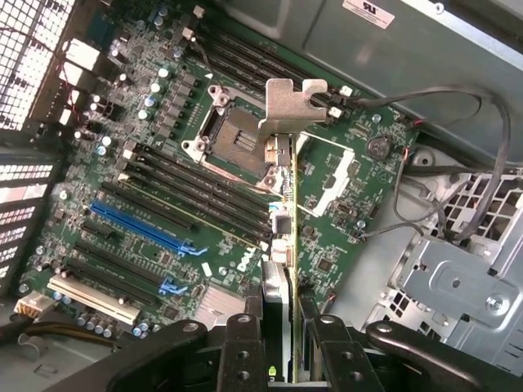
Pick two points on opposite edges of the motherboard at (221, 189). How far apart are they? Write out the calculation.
Real span ~ 28.8 cm
Edges: (71, 148), (366, 230)
Span in the image = sqrt((366 - 71)**2 + (230 - 148)**2) = 306 px
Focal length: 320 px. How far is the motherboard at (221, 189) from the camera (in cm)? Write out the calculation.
Depth = focal length * real span / span in the image = 320 * 28.8 / 306 = 30.1 cm
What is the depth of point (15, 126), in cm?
24.8
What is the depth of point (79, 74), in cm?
26.1
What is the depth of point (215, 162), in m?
0.30
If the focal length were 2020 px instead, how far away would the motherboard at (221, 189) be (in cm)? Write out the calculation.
Depth = focal length * real span / span in the image = 2020 * 28.8 / 306 = 190.1 cm
